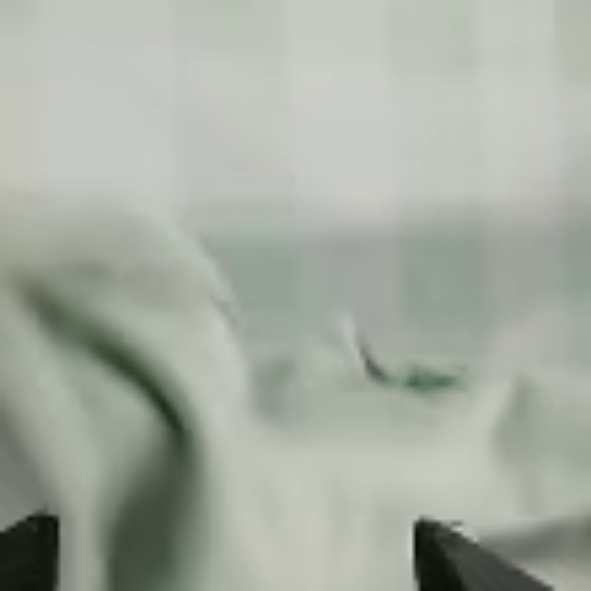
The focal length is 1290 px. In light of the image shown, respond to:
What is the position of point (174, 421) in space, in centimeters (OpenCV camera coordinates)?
(-3.1, 3.2, 33.0)

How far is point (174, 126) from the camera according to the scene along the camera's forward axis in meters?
0.34

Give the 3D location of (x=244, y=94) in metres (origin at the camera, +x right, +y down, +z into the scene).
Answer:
(-0.014, -0.054, 0.350)

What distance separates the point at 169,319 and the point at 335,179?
2.82 inches

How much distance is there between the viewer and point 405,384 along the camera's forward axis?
0.39 meters

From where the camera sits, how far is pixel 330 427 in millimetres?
364

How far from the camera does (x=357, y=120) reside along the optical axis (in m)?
0.38

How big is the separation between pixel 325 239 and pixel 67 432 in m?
0.10

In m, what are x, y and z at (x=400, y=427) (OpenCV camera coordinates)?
(0.031, 0.039, 0.382)

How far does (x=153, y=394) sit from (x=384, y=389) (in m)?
0.08

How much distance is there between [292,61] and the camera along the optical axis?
362 mm

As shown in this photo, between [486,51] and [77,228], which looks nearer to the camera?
[77,228]

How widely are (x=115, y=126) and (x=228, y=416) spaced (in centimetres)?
8.0

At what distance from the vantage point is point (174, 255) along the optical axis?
333 mm

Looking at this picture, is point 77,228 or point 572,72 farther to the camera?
point 572,72

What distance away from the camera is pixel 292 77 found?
0.36m

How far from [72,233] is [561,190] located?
19.0 cm

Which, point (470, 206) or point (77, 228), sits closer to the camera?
point (77, 228)

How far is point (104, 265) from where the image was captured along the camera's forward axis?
0.32 m

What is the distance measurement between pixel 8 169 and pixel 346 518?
13.8 centimetres

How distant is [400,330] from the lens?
385mm
